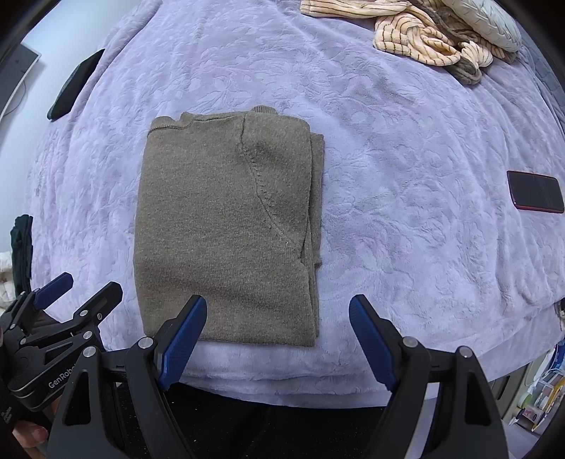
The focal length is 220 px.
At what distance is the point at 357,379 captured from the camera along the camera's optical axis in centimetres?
19.4

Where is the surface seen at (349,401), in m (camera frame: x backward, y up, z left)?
(-0.193, -0.191, -0.083)

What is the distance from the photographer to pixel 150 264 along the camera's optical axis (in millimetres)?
221

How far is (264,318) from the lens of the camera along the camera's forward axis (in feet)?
0.660

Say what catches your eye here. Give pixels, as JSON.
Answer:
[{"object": "red-edged phone", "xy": [534, 196]}, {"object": "striped cream garment", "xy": [423, 38]}]

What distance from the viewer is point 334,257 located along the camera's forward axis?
209mm

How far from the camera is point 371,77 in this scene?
0.783 ft

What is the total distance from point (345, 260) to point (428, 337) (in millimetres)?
137

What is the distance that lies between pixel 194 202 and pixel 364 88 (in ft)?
0.916

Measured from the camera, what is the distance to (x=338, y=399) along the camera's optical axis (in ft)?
0.641

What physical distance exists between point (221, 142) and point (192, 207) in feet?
0.284

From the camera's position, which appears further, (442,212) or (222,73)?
(222,73)

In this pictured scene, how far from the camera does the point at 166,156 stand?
246 mm

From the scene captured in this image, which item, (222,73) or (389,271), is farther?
(222,73)

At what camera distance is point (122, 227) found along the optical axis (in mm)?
246

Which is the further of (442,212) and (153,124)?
(153,124)

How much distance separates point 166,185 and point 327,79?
267mm

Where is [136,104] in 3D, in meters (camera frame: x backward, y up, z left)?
(-0.283, 0.255, 0.270)
